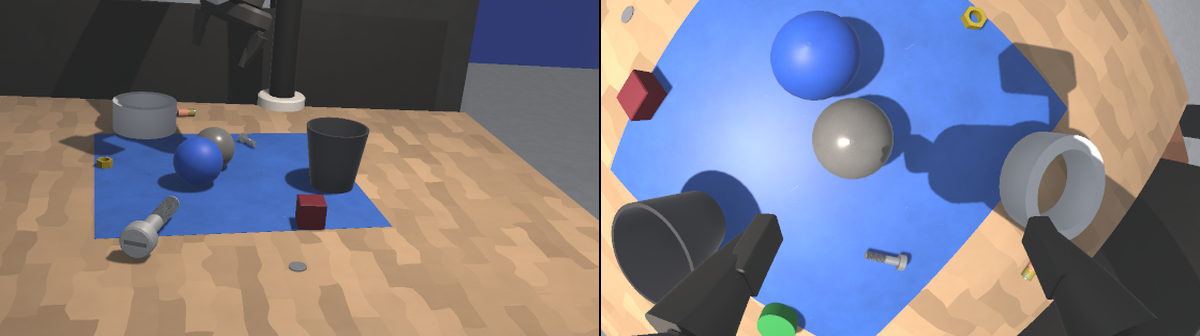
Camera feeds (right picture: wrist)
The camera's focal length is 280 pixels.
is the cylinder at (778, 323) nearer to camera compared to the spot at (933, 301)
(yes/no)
Yes
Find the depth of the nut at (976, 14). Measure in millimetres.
I'd estimate 229 millimetres.
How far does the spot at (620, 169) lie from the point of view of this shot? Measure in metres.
Roughly 0.202 metres.
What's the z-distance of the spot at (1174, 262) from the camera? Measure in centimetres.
About 31.4 centimetres.
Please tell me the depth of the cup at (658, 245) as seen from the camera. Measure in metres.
0.186 metres.
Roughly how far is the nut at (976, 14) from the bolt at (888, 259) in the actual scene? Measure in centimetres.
~23.9 centimetres
